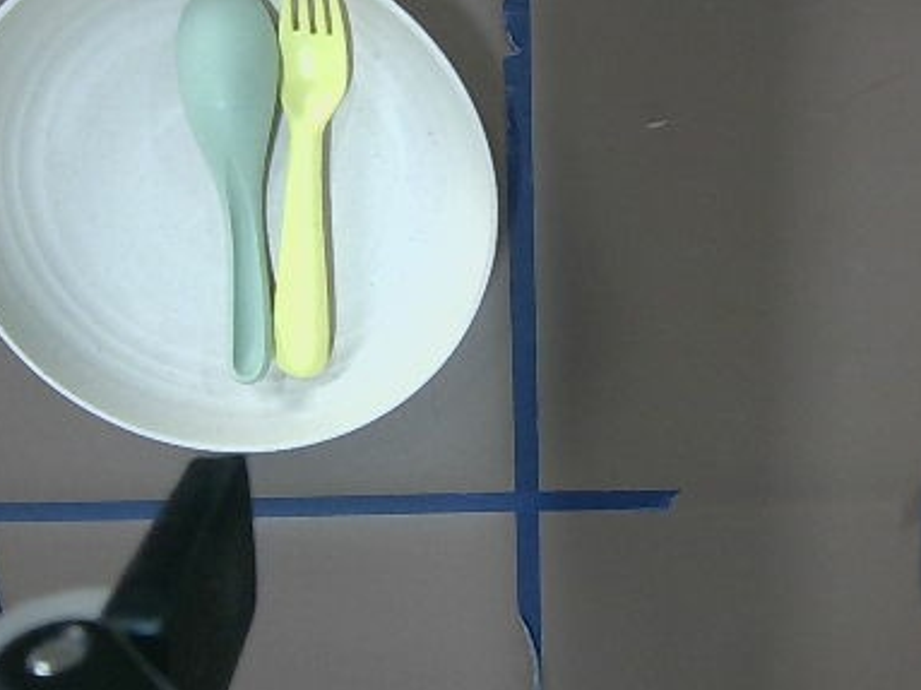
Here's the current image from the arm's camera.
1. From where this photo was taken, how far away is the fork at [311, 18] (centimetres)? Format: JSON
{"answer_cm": 38.9}
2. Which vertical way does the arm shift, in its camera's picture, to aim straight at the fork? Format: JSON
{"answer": "up"}
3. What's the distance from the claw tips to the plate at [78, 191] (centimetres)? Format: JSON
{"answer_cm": 32.0}
